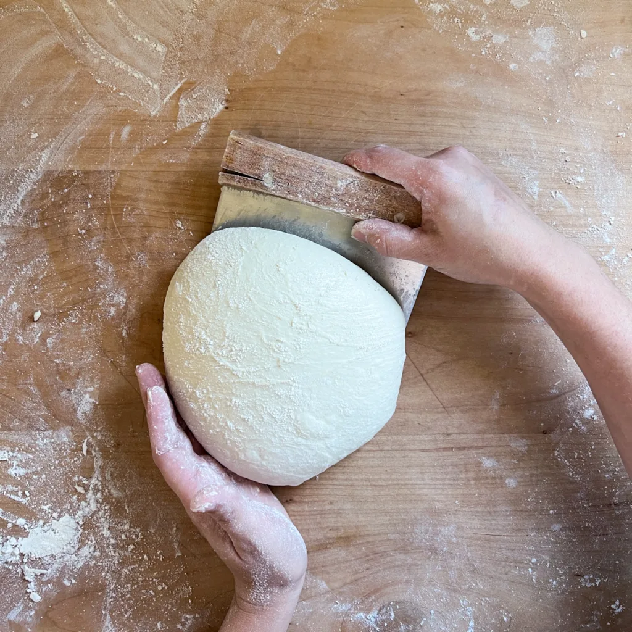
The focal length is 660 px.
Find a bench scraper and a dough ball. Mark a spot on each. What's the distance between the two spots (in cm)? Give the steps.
Bench scraper: at (316, 207), depth ~ 47.8 cm
Dough ball: at (280, 353), depth ~ 44.6 cm
Difference across the image ~ 10.8 cm
Depth difference = 47.8 - 44.6 = 3.2 cm
Total distance = sqrt(difference across the image**2 + depth difference**2) = sqrt(10.8**2 + 3.2**2) = 11.3 cm
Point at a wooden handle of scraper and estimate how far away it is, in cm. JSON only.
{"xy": [314, 182], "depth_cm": 47.2}
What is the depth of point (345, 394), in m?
0.457
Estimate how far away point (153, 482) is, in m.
0.514
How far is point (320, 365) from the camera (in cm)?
45.1
